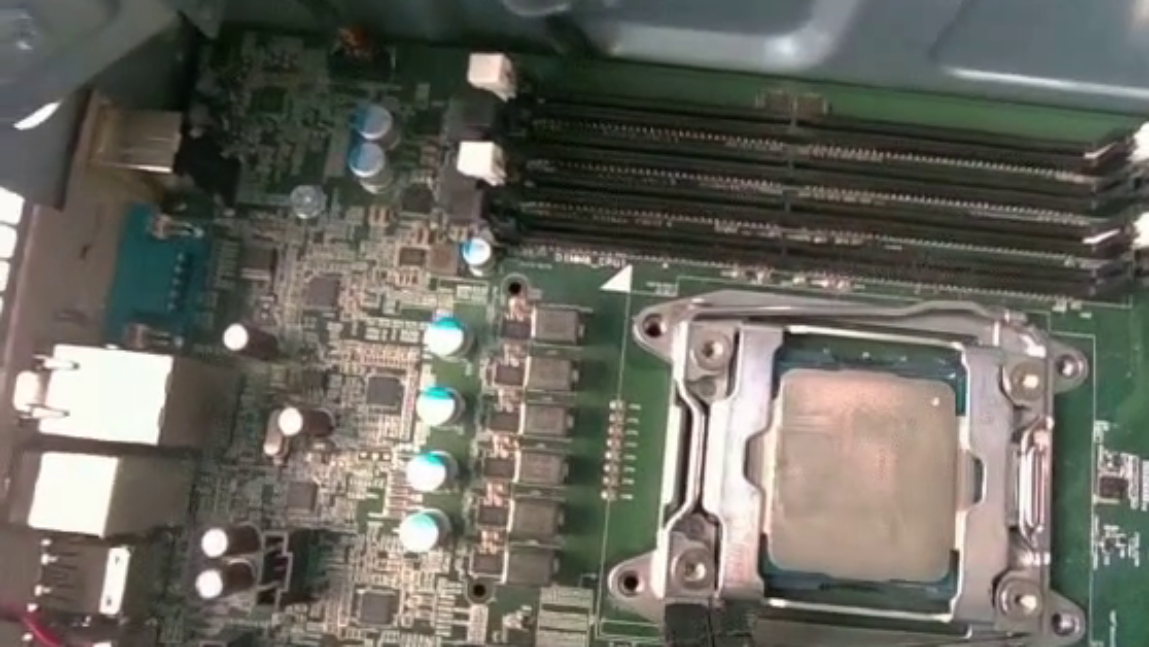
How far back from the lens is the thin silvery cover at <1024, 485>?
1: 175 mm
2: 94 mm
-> 1
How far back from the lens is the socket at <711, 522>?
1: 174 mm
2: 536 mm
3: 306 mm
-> 1
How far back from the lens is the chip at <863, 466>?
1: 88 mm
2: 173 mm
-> 2
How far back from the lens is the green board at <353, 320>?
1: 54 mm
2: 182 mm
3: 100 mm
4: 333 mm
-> 2
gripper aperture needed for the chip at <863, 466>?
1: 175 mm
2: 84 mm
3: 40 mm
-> 3
